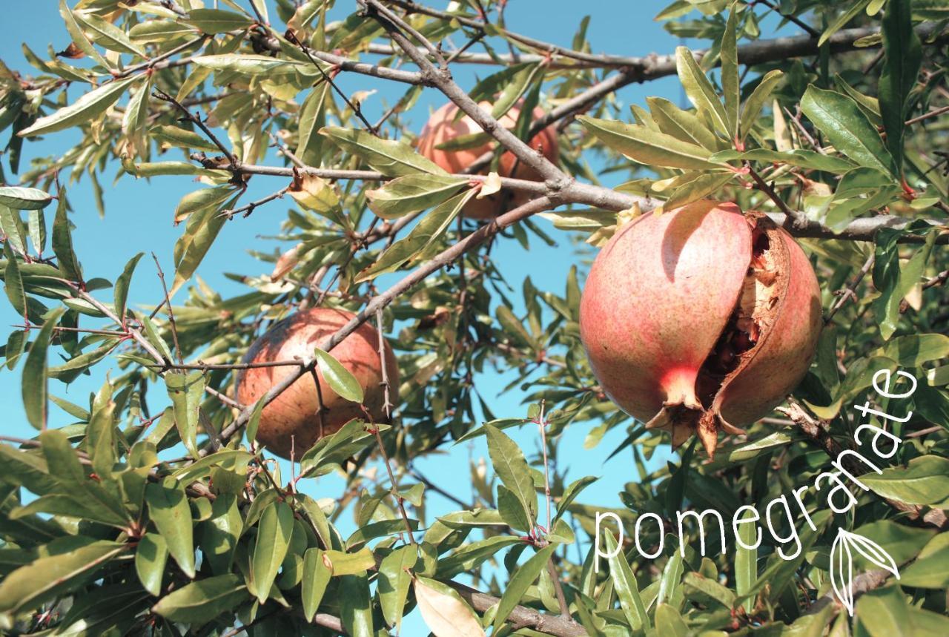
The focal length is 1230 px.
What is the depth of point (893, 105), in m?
0.497
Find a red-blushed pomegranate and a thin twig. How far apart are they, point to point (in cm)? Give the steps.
Red-blushed pomegranate: pixel (700, 319), depth ≈ 48.7 cm
Thin twig: pixel (390, 473), depth ≈ 51.8 cm
Gap across the image ≈ 14.1 cm
Depth gap = 51.8 - 48.7 = 3.1 cm
Total distance = √(gap across the image² + depth gap²) = √(14.1² + 3.1²) = 14.4 cm
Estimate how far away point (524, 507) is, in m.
0.507
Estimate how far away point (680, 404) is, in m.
0.500
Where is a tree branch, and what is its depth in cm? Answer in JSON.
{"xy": [394, 294], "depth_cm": 61.5}
